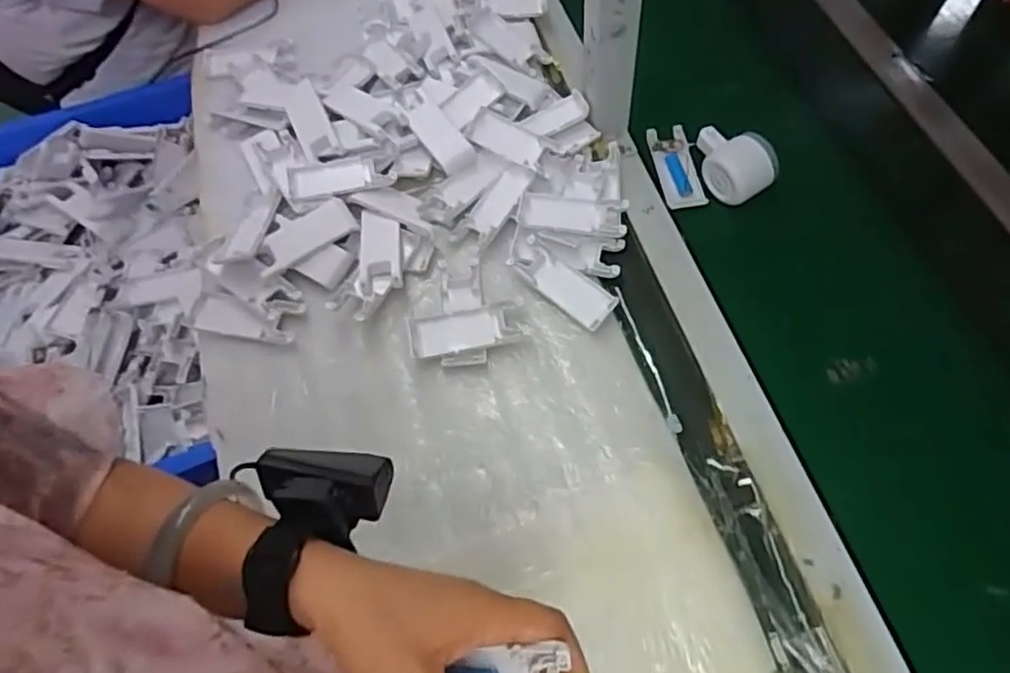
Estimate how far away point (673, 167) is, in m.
0.678
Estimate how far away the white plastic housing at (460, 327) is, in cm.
58.2
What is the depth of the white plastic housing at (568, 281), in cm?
60.5
